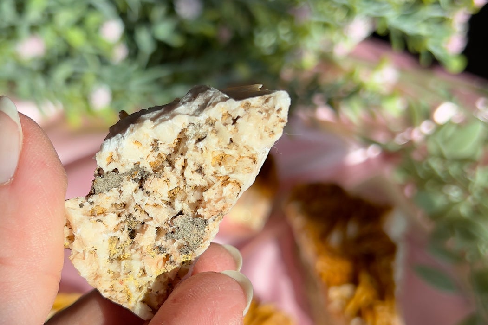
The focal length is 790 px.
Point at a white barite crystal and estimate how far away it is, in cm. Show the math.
Location: (168, 190)
Endpoints: (90, 282), (259, 85)
Span in pixels = sqrt((259 - 90)^2 + (282 - 85)^2) = 260 px
True span: about 5.5 cm
Depth = focal length * true span / span in pixels = 790 * 5.5 / 260 = 16.7 cm
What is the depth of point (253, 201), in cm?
26.7
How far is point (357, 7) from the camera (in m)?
0.249
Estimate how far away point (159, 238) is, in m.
0.172
